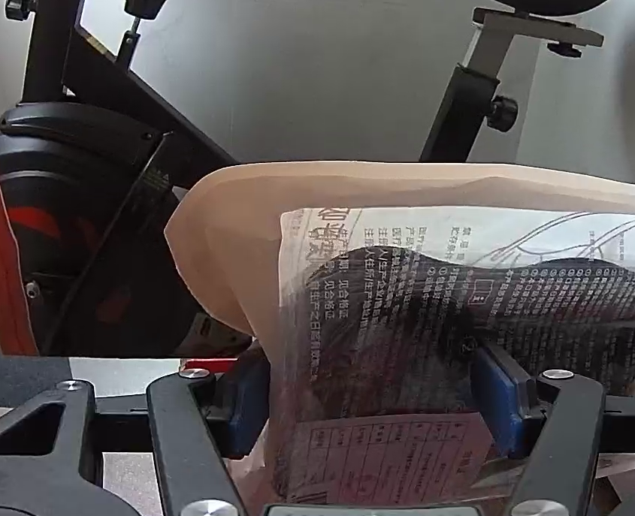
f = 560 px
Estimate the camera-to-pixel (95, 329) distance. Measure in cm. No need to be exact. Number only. 86
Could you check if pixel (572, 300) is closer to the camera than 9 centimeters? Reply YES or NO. NO
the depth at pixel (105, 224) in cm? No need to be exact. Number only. 76
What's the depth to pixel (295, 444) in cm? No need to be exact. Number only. 13
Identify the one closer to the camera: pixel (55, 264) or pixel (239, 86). pixel (55, 264)
